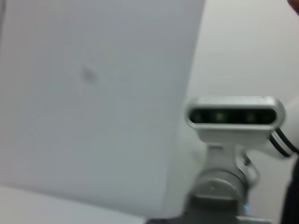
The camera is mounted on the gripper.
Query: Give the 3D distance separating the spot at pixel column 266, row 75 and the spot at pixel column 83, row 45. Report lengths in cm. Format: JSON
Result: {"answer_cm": 101.4}
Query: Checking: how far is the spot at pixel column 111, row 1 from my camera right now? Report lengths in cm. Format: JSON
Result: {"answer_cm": 90.3}
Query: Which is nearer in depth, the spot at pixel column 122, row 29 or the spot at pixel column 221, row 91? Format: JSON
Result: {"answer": "spot at pixel column 122, row 29"}
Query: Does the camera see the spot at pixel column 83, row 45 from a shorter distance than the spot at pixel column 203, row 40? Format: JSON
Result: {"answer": true}
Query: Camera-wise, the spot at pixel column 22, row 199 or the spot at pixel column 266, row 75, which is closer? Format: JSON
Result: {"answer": "spot at pixel column 22, row 199"}
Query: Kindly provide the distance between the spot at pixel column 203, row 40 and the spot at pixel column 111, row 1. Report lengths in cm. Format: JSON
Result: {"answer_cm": 87.9}
